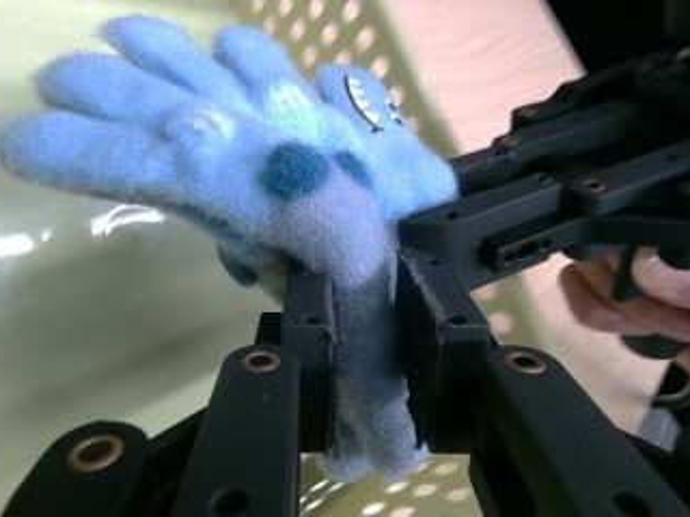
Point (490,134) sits 39.3 cm from the camera.
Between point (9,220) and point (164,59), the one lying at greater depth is point (9,220).
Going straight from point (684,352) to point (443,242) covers 14.7 cm.
